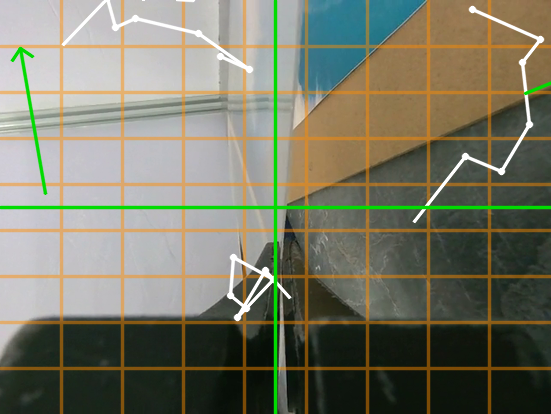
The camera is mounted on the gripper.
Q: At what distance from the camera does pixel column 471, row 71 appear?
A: 0.08 metres
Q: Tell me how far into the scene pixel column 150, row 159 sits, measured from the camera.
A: 0.79 metres
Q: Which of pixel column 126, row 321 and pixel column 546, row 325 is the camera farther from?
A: pixel column 546, row 325
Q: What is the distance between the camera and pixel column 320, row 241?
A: 0.22 metres
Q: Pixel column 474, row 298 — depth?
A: 0.09 metres
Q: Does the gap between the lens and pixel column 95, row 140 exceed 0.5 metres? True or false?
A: true
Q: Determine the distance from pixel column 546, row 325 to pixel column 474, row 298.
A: 0.02 metres
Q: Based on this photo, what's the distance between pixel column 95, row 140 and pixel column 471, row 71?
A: 0.83 metres
